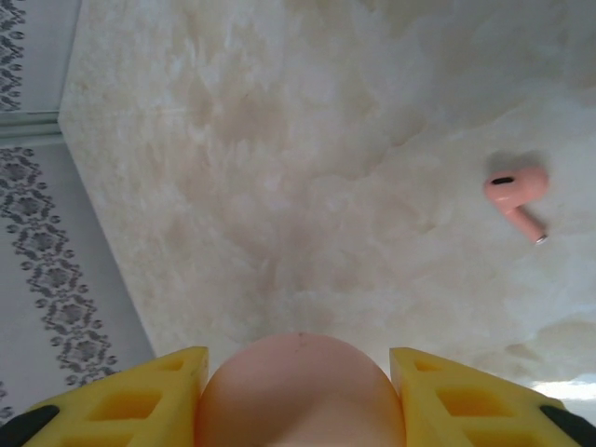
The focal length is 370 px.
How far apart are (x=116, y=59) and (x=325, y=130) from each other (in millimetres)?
278

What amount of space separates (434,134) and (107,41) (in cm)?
36.0

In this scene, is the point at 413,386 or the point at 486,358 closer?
the point at 413,386

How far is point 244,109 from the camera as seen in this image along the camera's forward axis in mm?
254

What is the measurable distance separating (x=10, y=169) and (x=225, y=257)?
1.532ft

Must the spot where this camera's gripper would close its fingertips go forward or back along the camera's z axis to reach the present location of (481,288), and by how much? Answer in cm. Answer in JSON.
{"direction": "forward", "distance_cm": 7.8}

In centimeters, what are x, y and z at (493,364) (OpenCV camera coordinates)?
(9.5, 6.7, 17.7)

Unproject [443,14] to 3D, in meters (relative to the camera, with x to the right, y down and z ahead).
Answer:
(0.061, -0.089, 0.151)

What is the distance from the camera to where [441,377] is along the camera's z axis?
0.073 m

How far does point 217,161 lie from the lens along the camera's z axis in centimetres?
29.3

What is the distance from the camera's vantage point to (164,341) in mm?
493

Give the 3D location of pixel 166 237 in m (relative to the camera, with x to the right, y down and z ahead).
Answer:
(-0.143, 0.010, 0.396)

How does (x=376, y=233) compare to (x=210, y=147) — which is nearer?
(x=376, y=233)

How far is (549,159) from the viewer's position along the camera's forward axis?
0.139 metres

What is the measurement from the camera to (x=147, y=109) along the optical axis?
0.349 meters

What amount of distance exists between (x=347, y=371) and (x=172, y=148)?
1.006ft

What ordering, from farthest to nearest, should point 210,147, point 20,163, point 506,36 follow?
point 20,163, point 210,147, point 506,36

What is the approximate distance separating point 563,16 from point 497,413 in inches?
5.27

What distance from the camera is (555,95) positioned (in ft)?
0.436

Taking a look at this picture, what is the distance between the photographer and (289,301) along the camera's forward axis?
276mm

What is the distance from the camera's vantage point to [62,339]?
533 millimetres

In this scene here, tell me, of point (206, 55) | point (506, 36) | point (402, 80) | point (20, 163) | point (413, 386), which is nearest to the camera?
point (413, 386)

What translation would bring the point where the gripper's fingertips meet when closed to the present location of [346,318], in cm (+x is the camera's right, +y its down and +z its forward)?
(3.1, 2.4, 14.5)

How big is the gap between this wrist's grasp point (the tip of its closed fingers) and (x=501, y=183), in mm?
105

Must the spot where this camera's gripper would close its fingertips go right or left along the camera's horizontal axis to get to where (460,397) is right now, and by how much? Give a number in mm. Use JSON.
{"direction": "right", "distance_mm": 31}

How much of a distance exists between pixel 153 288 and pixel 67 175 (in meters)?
0.298

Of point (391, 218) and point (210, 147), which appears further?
point (210, 147)
